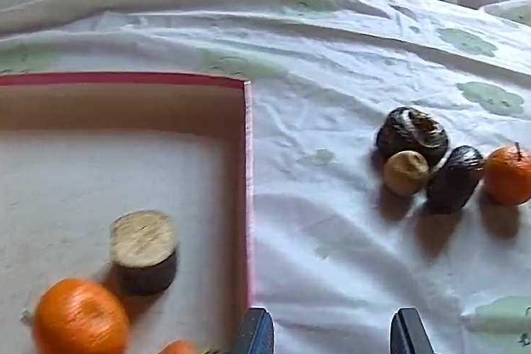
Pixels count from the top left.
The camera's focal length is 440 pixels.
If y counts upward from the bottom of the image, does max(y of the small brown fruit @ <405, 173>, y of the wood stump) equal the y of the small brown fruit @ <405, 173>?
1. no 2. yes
2
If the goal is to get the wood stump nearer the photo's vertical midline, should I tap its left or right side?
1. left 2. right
1
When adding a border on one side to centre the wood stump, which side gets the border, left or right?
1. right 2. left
2
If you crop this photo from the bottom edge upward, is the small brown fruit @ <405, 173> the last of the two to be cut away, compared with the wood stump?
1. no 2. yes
2
